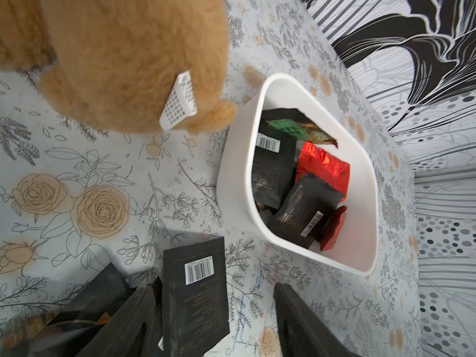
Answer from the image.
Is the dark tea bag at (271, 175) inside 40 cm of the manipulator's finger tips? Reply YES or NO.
YES
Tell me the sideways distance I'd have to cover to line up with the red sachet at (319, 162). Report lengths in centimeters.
right 13.7 cm
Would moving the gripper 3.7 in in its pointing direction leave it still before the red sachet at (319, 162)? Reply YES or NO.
YES
